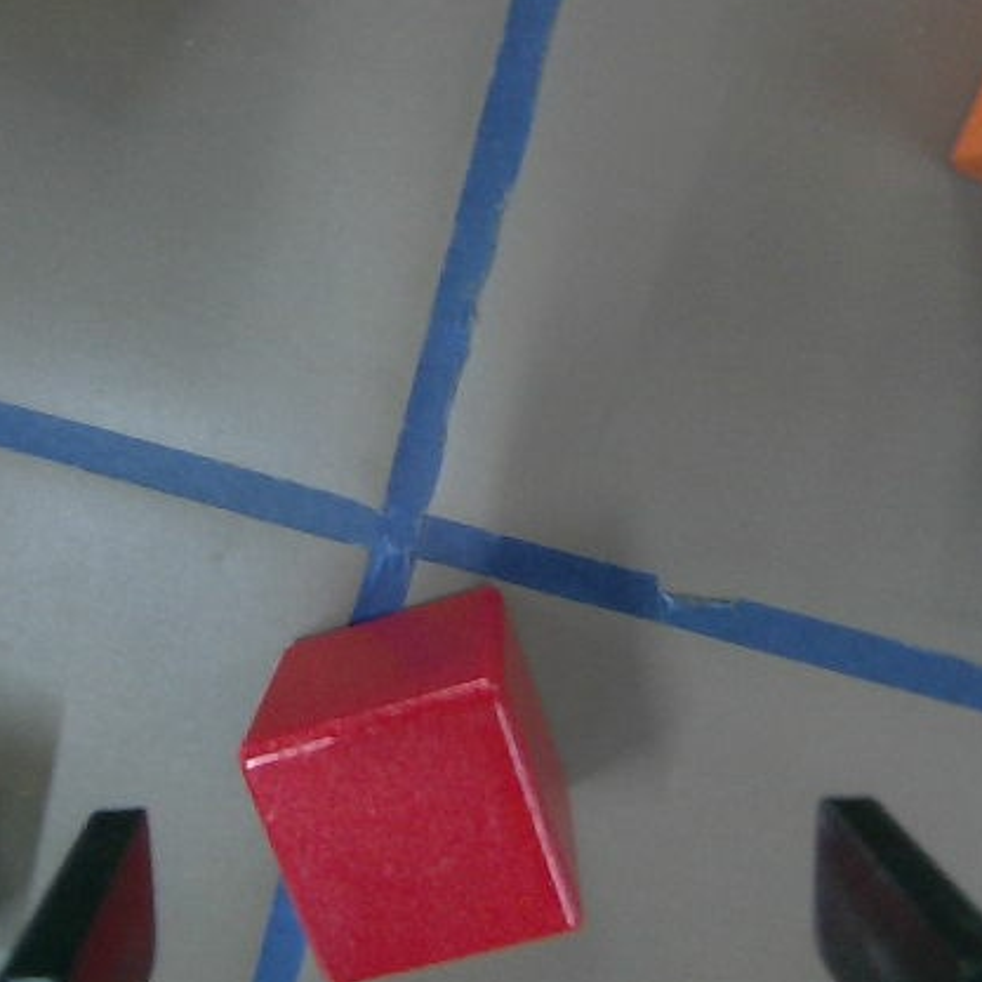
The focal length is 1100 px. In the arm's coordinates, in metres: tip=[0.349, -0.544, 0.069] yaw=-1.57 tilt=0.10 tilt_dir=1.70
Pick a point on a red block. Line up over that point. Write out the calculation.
Red block: at (399, 757)
Spot straight below the gripper: (481, 755)
Error right in the image ≈ -0.014 m
Error up in the image ≈ -0.001 m
Image right, in the arm's axes = (cos(yaw), sin(yaw)) = (cos(-1.57), sin(-1.57)) = (0.001, -1.000)
Image up, in the arm's axes = (-sin(yaw), cos(yaw)) = (1.000, 0.001)
Move = error right × image right + error up × image up = -0.014 × (0.001, -1.000) + (-0.001) × (1.000, 0.001) = (-0.001, 0.014) m
New position = tip + move = (0.349, -0.544) + (-0.001, 0.014) = (0.348, -0.530) m
Length of the move = √((-0.001)² + 0.014²) = 0.014 m
Lined up already (within 0.02 m)? 0.014 < 0.02, so yes
